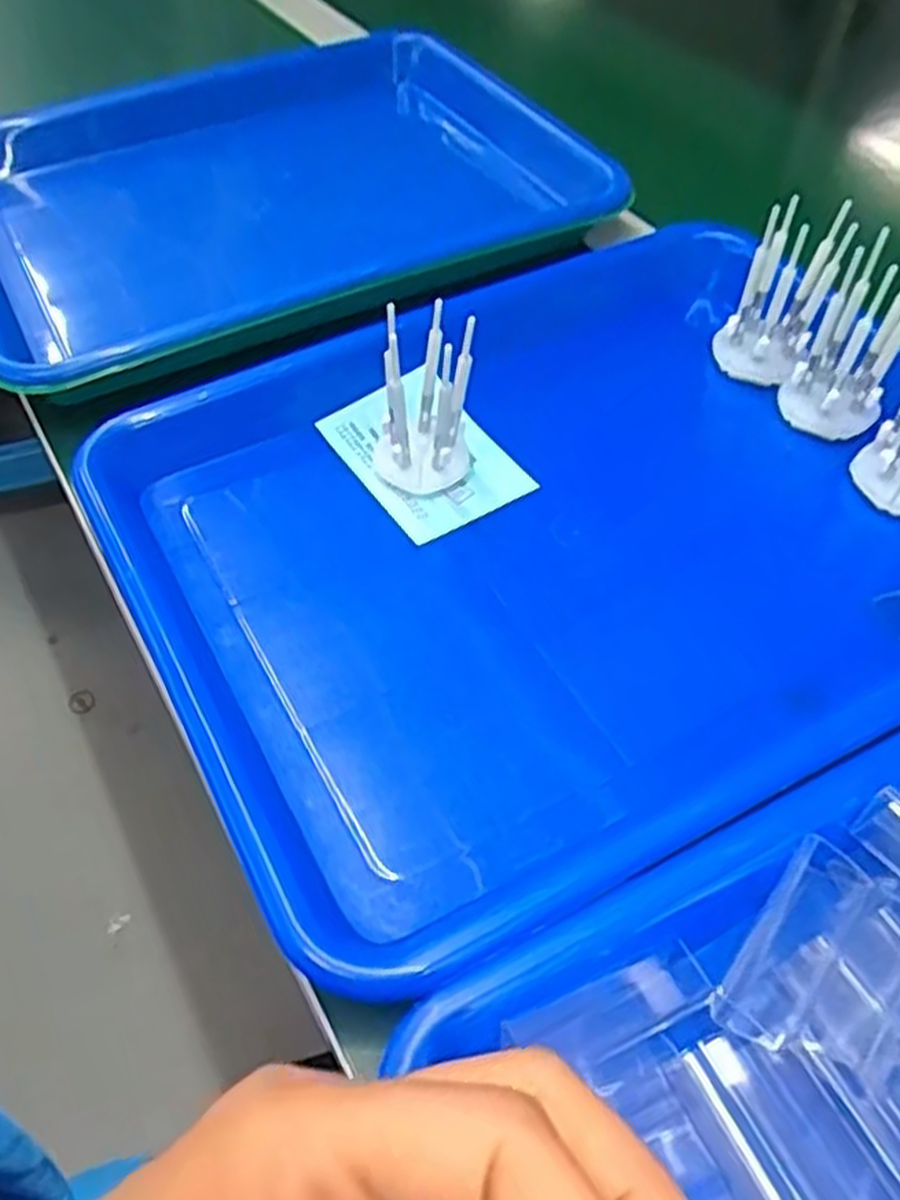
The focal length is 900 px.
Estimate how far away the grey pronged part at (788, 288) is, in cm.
37.5
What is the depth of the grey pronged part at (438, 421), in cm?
34.6
